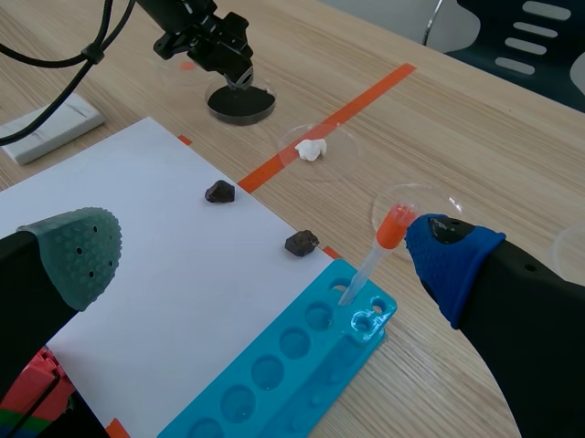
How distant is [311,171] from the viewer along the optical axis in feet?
1.27

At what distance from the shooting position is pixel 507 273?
7.6 cm

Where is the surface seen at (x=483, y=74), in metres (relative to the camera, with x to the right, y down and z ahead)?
(0.266, -0.207, 0.510)

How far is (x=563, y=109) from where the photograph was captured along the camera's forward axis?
0.47 meters

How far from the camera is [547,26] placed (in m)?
0.93

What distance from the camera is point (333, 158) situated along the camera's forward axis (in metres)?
0.40

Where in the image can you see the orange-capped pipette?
(377,249)

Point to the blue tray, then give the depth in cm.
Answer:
[302, 366], 21.0 cm

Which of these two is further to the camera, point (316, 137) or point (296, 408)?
point (316, 137)

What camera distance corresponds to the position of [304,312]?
8.77 inches

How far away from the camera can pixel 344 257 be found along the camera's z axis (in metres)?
0.33

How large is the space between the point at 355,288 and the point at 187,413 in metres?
0.12

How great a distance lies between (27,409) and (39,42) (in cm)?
53.4

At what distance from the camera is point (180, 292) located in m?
0.30

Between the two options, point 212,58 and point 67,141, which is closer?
point 212,58

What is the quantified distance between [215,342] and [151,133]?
0.26 m

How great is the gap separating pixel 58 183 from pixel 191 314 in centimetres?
21.3

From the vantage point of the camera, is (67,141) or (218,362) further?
(67,141)

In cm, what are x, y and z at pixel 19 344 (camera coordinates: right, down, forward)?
(-6.2, 2.8, 7.9)
